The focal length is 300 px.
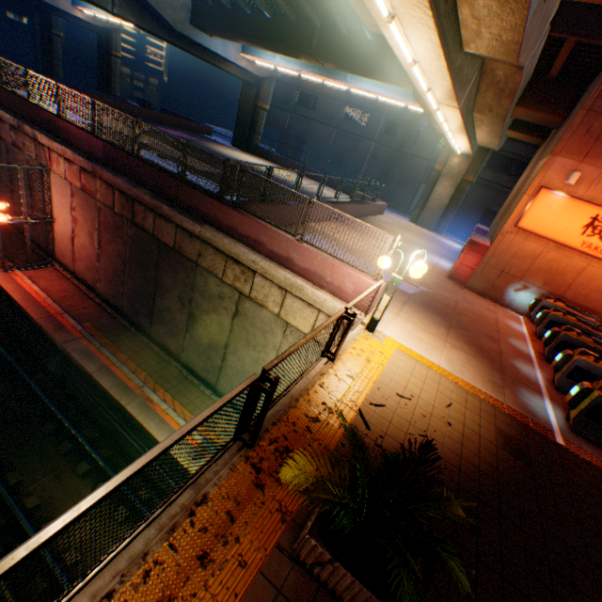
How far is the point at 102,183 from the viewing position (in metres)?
12.1

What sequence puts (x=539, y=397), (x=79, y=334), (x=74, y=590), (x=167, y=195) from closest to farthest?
(x=74, y=590)
(x=539, y=397)
(x=167, y=195)
(x=79, y=334)

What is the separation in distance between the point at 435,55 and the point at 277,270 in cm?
666

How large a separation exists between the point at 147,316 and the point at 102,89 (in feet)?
155

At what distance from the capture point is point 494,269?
13117 mm

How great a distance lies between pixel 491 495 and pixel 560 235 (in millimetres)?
11473

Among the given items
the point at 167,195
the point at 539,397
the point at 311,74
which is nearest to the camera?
the point at 539,397

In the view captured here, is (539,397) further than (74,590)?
Yes

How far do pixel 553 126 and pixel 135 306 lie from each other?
2142 cm

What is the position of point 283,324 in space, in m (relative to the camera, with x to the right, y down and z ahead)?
(-0.54, 0.75, 9.40)

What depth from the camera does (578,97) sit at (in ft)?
42.3

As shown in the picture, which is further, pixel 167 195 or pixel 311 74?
pixel 311 74

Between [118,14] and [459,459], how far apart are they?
28.8m

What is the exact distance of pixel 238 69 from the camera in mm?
27984

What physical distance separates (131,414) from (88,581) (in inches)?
361

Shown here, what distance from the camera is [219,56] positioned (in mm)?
25062

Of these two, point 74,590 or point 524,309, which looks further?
point 524,309

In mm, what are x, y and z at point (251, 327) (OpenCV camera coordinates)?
(-1659, 900, 10109)

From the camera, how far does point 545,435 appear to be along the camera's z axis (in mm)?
6086

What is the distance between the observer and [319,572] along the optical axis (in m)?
2.87

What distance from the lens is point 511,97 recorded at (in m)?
11.8

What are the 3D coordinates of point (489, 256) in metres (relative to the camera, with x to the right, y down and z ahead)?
(8.19, -1.94, 13.08)

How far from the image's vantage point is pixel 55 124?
13.0 metres
